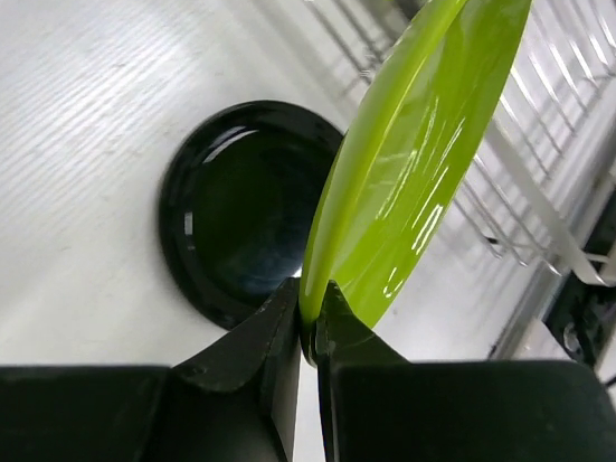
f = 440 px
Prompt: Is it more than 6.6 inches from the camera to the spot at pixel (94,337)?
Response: yes

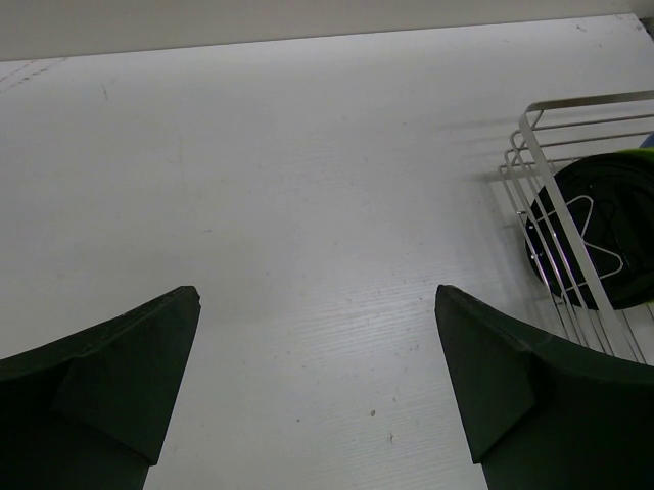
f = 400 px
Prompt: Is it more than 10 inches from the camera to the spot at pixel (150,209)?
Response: yes

